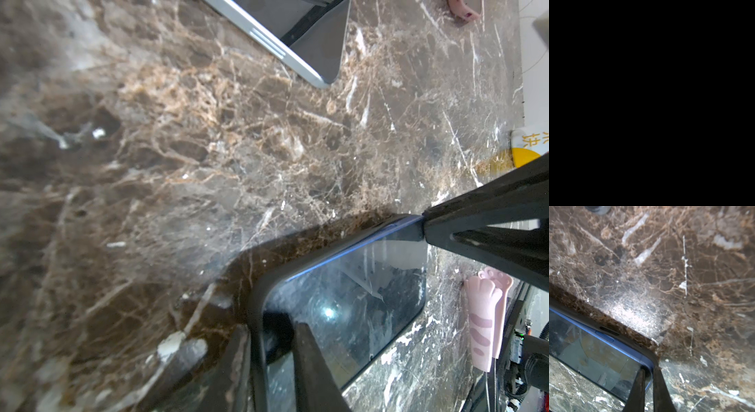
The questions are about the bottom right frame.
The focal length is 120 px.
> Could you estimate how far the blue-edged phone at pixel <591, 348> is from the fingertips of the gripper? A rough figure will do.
6 centimeters
